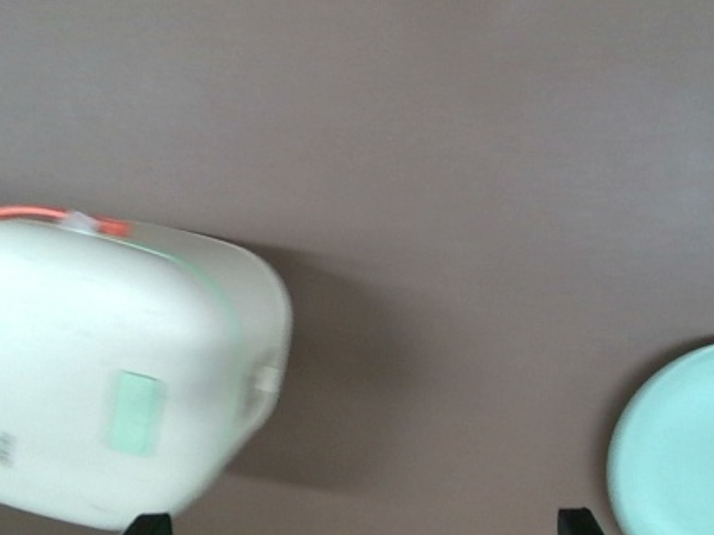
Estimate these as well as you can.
The cooker at <88, 365> is how far from the camera? Give it in inches. It may not be in the frame, in which case answer 'absent'. around 13.9 inches
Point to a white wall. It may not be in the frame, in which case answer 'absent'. absent
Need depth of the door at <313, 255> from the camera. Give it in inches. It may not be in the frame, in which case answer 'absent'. absent
What's the range from the camera to the surface at <359, 251>? Give it in inches. around 20.1 inches
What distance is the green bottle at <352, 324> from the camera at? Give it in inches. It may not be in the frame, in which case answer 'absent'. absent
